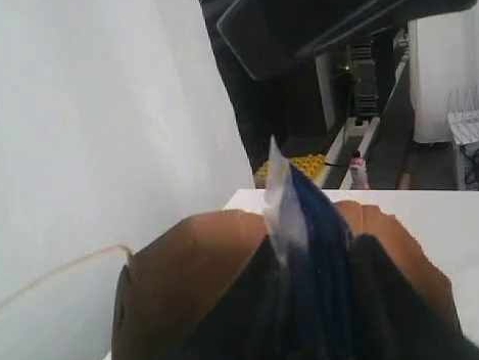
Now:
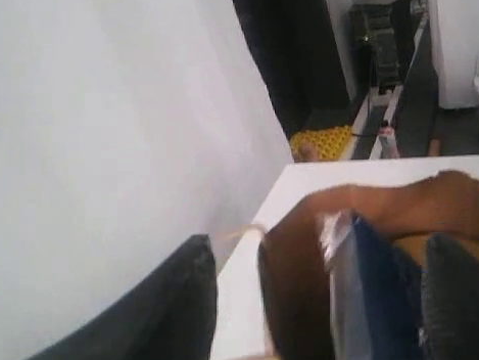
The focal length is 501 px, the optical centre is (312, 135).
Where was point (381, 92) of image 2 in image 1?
[358, 123]
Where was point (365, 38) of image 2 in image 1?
[345, 67]
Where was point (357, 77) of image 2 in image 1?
[336, 106]
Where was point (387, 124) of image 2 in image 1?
[359, 155]
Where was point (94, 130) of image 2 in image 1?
[30, 141]
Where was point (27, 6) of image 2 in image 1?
out of view
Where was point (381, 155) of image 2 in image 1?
[351, 186]
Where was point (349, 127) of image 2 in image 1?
[323, 156]
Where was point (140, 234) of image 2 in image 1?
[71, 251]
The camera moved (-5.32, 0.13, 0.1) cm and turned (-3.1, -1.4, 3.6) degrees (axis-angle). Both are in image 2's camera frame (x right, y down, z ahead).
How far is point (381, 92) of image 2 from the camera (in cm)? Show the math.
In image 1: (358, 123)
Lens distortion: small
Corrected for the turn = (358, 123) rotated by (3.1, 1.4, -3.6) degrees = (369, 92)
Parallax in x = 369 - 381 = -12 px
Pixels from centre = 369 - 312 = 57 px
Depth = (focal length * move right - pixels from centre * move ahead) / parallax = (501 * (-5.32) - 57 * 0.1) / (-12) = (-2665.32 - 5.7) / (-12) = -2671.02 / (-12) = 222.6 cm
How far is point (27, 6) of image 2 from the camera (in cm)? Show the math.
In image 1: out of view, so can't triangulate
Depth ≈ 50.7 cm
